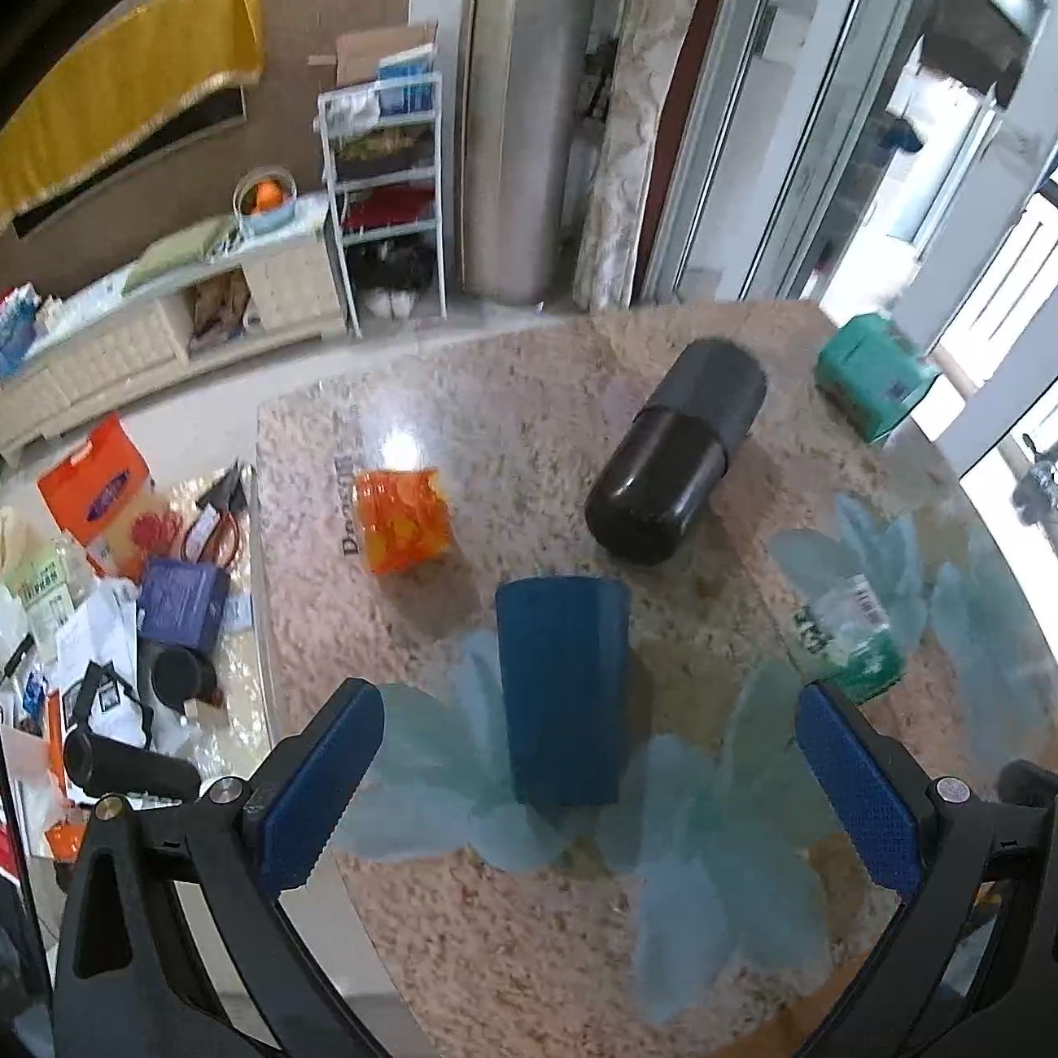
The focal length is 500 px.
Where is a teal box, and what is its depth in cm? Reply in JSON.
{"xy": [873, 373], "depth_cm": 38.6}
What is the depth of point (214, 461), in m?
1.125
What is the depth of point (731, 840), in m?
0.262
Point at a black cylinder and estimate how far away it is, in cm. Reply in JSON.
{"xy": [647, 497], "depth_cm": 29.3}
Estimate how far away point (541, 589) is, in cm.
24.9
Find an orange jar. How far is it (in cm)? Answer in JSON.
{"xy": [403, 516], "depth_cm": 27.0}
